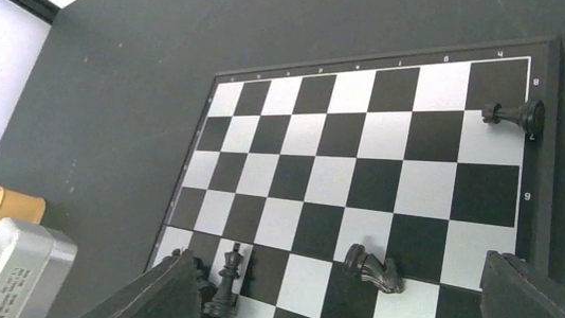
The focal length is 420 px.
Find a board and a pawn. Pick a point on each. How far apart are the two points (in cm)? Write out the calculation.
Board: pixel (316, 159), depth ~ 27.5 cm
Pawn: pixel (528, 116), depth ~ 20.0 cm
Gap across the image ~ 10.8 cm
Depth gap = 27.5 - 20.0 = 7.5 cm
Total distance = sqrt(gap across the image**2 + depth gap**2) = sqrt(10.8**2 + 7.5**2) = 13.1 cm
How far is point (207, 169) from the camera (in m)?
0.33
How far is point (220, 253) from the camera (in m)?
0.28
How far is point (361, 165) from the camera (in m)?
0.26
